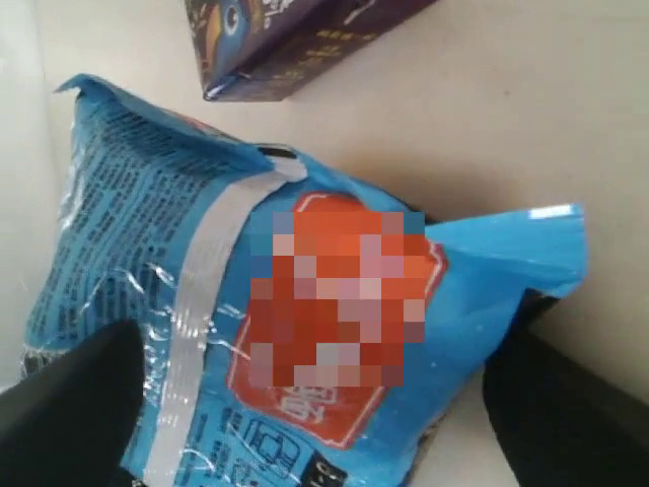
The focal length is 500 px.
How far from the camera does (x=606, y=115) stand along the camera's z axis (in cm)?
9.6

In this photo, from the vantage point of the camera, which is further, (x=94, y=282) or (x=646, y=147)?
(x=94, y=282)

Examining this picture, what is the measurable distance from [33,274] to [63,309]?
812mm

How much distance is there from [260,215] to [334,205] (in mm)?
15

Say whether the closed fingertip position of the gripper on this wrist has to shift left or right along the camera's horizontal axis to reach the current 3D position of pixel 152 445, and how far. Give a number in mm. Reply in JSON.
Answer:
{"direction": "left", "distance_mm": 37}

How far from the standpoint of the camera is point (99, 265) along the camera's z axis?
113mm

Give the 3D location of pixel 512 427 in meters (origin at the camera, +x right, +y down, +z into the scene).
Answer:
(0.041, 0.044, 0.108)

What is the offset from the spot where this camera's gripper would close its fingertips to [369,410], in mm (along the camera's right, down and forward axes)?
(10, 4, -25)

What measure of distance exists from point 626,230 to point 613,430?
0.039 m

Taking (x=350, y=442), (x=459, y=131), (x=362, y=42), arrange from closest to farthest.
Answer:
(x=350, y=442) → (x=459, y=131) → (x=362, y=42)

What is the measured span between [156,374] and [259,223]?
0.136 ft

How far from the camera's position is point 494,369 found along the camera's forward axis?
4.65 inches

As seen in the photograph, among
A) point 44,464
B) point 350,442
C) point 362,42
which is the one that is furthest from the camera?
point 362,42

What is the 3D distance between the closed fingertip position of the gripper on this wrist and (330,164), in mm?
73

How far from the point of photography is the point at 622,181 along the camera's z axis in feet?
0.313

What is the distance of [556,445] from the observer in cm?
9.1

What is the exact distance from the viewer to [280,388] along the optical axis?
0.326ft

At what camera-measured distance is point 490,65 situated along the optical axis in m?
0.115

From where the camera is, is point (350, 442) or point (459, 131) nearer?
point (350, 442)

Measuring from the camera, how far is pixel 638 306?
96mm

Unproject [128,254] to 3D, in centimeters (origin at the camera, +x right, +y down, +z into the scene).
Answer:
(-4.3, 0.7, 11.0)

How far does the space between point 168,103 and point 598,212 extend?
0.245 m

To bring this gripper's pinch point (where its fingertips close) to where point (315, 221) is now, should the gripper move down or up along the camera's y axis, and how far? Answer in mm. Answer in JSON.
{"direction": "up", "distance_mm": 32}

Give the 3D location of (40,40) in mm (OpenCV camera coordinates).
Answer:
(-371, -240, 664)

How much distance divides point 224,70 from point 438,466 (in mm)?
138

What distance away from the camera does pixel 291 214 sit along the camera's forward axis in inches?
3.93

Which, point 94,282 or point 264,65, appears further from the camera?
point 264,65
